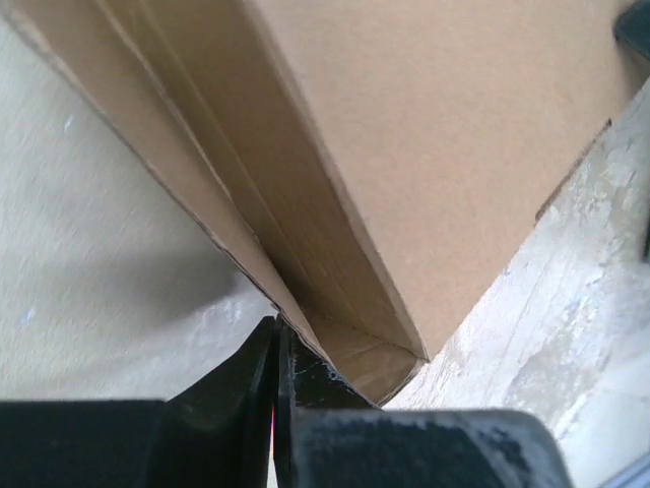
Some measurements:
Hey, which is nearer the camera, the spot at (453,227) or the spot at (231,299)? spot at (453,227)
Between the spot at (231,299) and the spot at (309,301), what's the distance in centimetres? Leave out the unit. 4.7
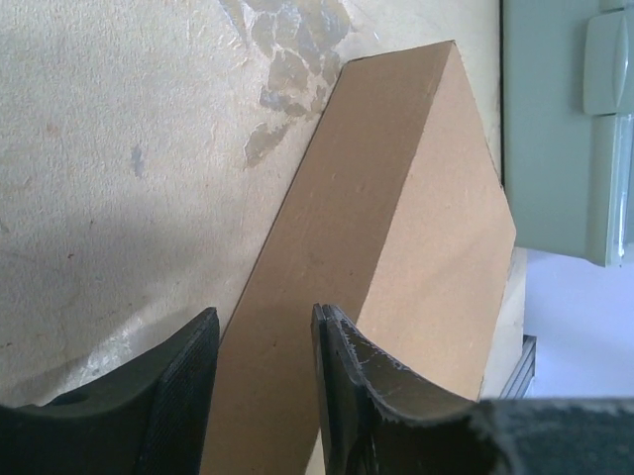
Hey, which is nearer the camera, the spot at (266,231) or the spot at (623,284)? spot at (266,231)
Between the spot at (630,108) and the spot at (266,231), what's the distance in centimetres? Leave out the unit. 39.6
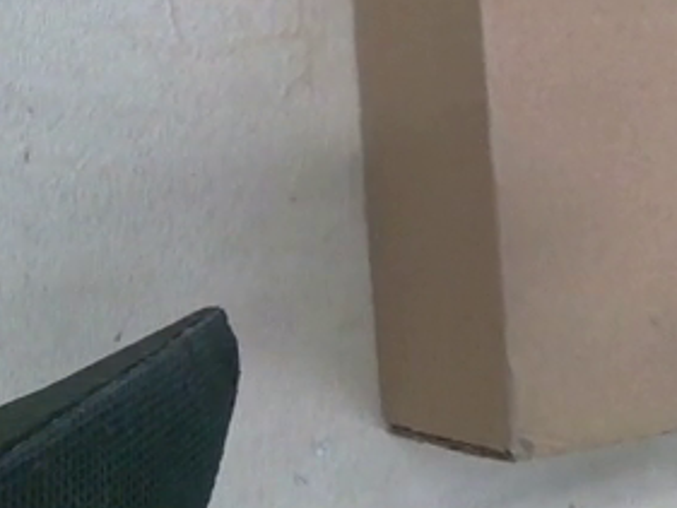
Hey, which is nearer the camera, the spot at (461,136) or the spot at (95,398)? spot at (95,398)
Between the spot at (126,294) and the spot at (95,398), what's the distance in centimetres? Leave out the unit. 10.3
